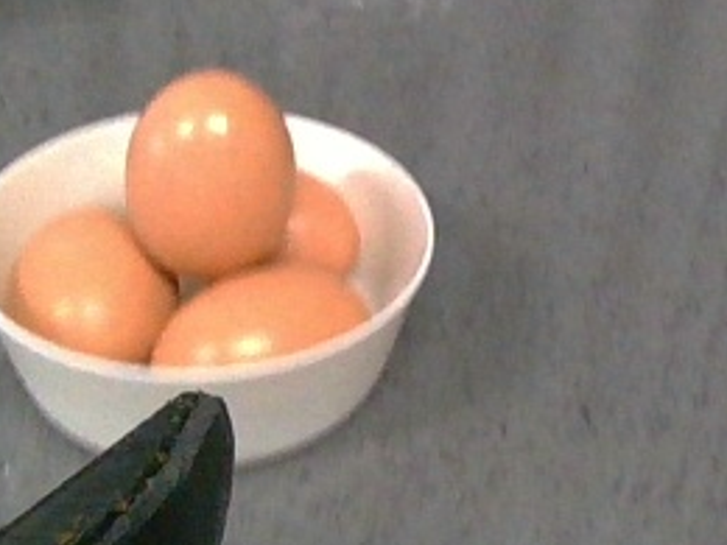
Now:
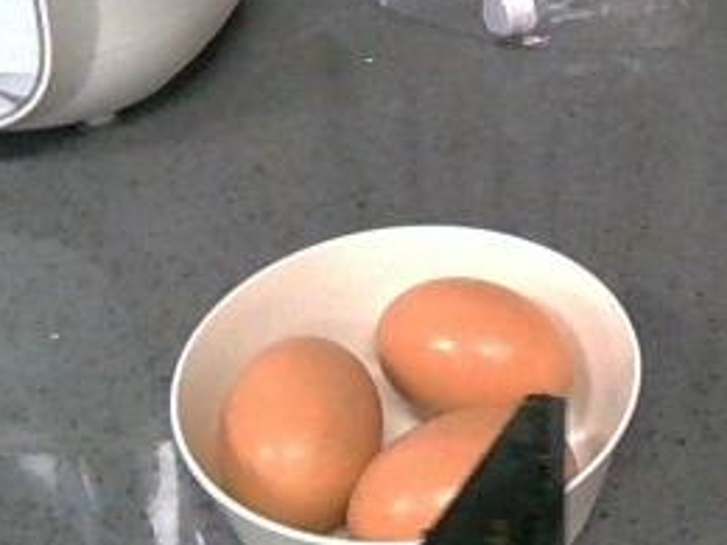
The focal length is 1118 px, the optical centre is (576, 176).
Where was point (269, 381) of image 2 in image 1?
[64, 243]
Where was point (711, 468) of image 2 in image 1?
[495, 342]
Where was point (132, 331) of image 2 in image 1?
out of view
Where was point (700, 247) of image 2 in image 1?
[483, 158]
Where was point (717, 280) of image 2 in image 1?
[499, 187]
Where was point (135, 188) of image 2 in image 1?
out of view
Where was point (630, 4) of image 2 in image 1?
out of view
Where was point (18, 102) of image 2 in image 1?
out of view
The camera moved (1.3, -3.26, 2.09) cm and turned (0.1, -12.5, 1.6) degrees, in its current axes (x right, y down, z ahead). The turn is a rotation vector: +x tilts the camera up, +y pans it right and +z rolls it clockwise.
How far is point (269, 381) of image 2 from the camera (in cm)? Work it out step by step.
Match in image 1: (64, 243)
Lens distortion: small
Corrected for the turn = (64, 243) rotated by (-0.1, 12.5, -1.6) degrees = (338, 250)
Disparity in y = 250 − 381 = -131 px
Pixels from centre = 250 − 176 = 74 px
Depth = (focal length × move down − pixels from centre × move ahead) ÷ disparity = (1118 × (-3.26) − 74 × 2.09) ÷ (-131) = (-3644.68 − 154.66) ÷ (-131) = -3799.34 ÷ (-131) = 29.0 cm
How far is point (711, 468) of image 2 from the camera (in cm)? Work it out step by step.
Match in image 1: (495, 342)
Lens distortion: small
Corrected for the turn = (495, 342) rotated by (-0.1, 12.5, -1.6) degrees = (745, 344)
Disparity in y = 344 − 468 = -124 px
Pixels from centre = 344 − 176 = 168 px
Depth = (focal length × move down − pixels from centre × move ahead) ÷ disparity = (1118 × (-3.26) − 168 × 2.09) ÷ (-124) = (-3644.68 − 351.12) ÷ (-124) = -3995.8 ÷ (-124) = 32.2 cm
